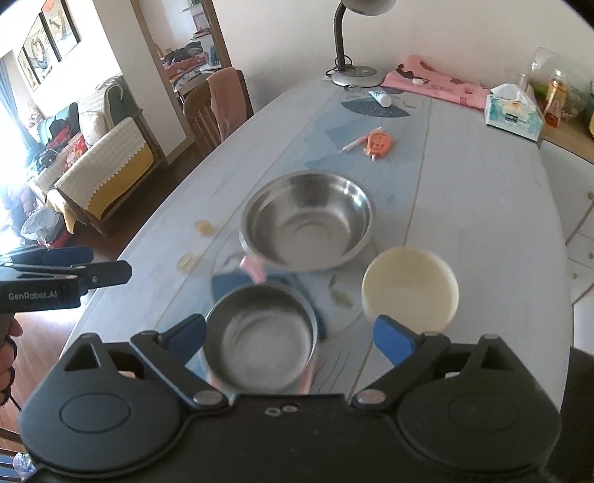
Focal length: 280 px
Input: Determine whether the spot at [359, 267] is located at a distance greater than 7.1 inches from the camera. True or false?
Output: true
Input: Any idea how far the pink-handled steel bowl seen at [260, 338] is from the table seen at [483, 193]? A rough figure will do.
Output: approx. 18 inches
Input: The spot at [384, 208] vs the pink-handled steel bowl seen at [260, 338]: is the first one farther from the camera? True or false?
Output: true
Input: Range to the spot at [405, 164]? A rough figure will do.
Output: approx. 19 inches
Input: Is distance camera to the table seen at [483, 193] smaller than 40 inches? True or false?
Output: true
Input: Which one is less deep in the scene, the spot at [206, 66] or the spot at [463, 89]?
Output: the spot at [463, 89]
